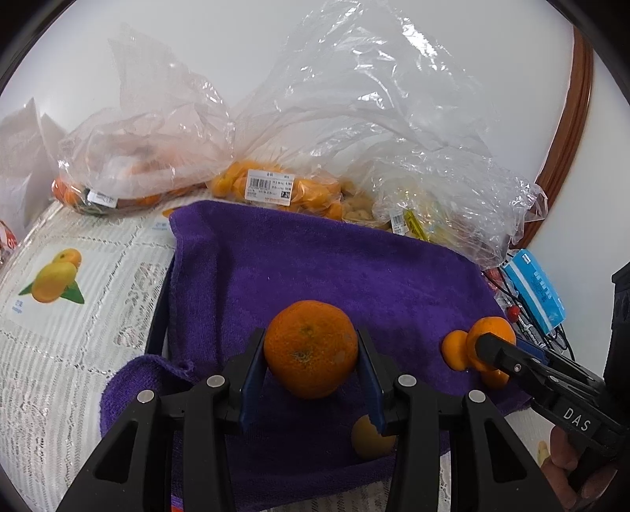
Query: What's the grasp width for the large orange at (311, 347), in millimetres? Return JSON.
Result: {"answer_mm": 42}
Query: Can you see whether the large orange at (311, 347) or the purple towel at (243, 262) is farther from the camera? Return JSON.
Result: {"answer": "purple towel"}
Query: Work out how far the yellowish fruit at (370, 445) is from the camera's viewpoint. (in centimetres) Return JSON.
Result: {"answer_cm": 10.1}
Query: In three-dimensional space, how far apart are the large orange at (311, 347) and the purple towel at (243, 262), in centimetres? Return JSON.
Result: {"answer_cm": 12.5}
